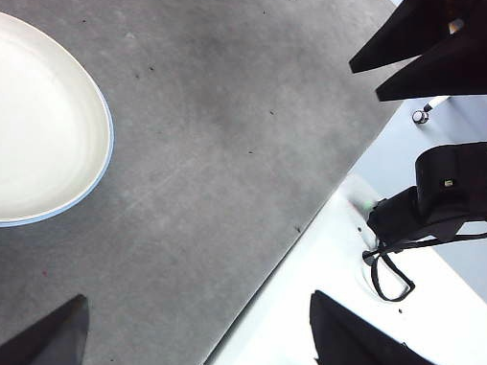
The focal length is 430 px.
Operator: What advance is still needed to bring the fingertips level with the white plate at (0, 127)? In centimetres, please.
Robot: 25.5 centimetres
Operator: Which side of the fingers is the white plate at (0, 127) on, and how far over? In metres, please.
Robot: left: 0.167 metres
